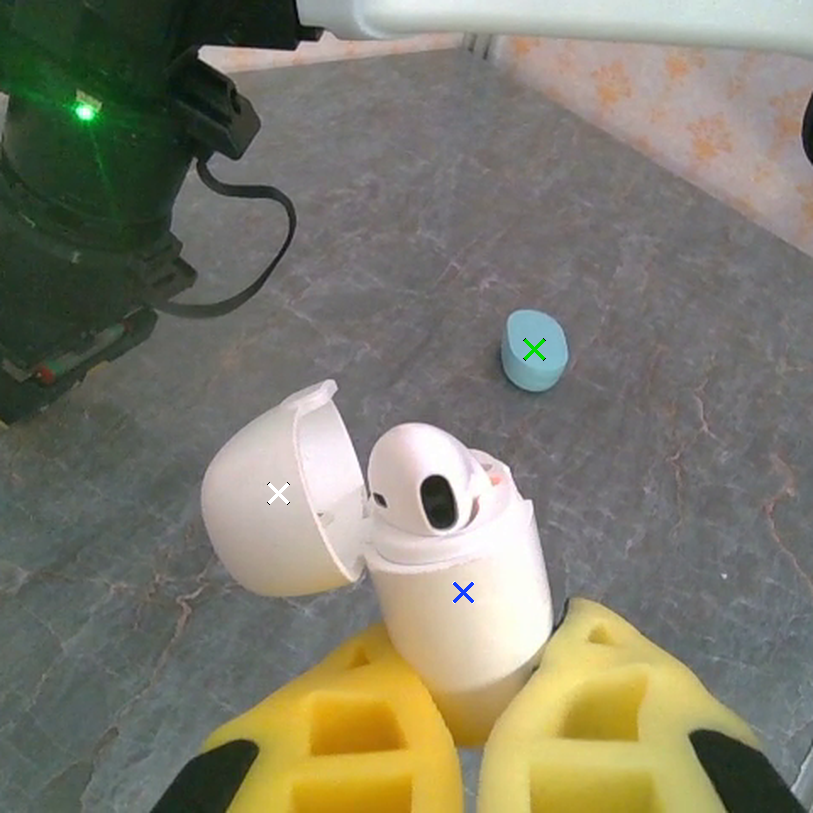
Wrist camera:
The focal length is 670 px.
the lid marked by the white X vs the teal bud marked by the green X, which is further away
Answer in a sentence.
Measured from the camera, the farther of the lid marked by the white X and the teal bud marked by the green X is the teal bud.

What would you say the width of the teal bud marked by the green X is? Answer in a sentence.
The teal bud marked by the green X is roughly 0.043 meters across.

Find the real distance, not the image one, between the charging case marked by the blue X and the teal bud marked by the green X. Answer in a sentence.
The distance from the charging case marked by the blue X to the teal bud marked by the green X is 0.364 meters.

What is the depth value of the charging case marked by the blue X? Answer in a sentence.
By my estimate, the charging case marked by the blue X is 0.070 meters from the camera.

